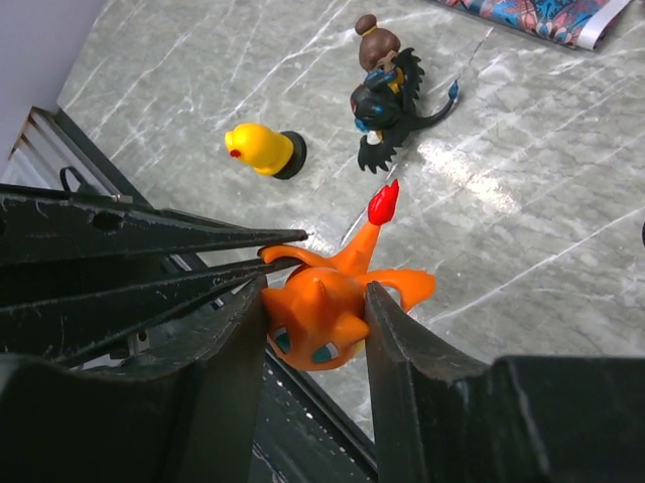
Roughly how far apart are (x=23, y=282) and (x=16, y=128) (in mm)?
607

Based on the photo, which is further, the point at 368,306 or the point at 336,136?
the point at 336,136

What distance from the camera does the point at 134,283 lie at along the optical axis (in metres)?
0.176

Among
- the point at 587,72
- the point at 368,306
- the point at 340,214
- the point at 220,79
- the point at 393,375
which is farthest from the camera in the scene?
the point at 220,79

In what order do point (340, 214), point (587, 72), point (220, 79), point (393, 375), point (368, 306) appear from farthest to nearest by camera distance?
point (220, 79) > point (340, 214) > point (587, 72) > point (368, 306) > point (393, 375)

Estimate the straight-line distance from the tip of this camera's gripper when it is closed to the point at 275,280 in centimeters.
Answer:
22.3

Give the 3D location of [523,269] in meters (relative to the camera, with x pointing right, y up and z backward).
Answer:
(0.135, -0.021, -0.275)

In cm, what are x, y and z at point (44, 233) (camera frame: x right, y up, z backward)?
(-9.0, 0.2, -12.4)

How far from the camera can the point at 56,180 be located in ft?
1.786

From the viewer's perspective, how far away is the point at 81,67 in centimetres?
55.4

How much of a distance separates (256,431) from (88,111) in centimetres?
47.2

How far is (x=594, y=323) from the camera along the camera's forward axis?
0.831 feet

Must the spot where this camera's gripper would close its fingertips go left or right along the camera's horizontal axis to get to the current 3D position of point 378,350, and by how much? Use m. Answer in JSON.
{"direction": "right", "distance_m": 0.018}

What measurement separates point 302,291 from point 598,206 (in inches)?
8.97

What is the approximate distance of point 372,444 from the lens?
31.5 cm

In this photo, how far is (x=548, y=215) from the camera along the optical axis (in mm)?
271

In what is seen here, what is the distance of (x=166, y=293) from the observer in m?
0.147

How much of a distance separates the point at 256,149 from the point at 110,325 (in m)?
0.220

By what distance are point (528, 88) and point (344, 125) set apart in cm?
14.8

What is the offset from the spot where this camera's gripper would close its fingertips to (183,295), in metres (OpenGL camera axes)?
(-0.050, -0.003, -0.001)

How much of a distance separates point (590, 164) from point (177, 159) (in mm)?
392

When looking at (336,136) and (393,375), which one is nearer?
(393,375)

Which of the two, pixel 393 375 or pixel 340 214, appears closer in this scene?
pixel 393 375

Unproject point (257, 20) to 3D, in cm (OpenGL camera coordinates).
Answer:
(-7.6, 22.9, -41.1)

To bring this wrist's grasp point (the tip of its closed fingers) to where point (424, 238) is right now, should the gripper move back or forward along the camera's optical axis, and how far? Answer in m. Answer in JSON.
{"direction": "forward", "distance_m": 0.160}

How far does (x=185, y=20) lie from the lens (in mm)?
461

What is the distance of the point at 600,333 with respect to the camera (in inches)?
9.90
